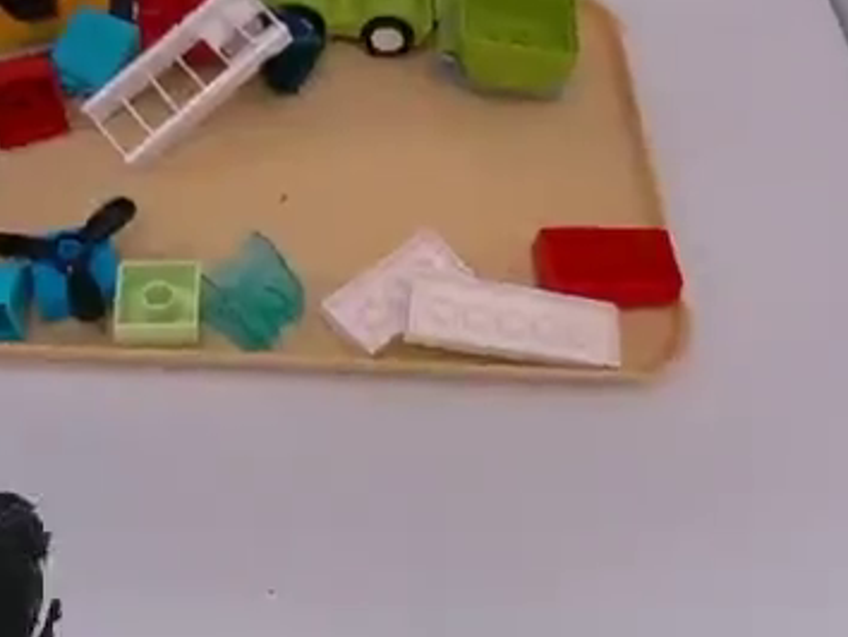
Prompt: To get my fingers lined up with the red brick, which way and how far do I move sideways? Answer in meters.
Response: 0.05 metres right

Prompt: If we only count the gripper's forward direction, how far is the wooden tray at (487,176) from the fingertips? Answer in meters.
Response: 0.37 metres

Prompt: i need the depth for the red brick
Answer in meters.
Response: 0.44 metres

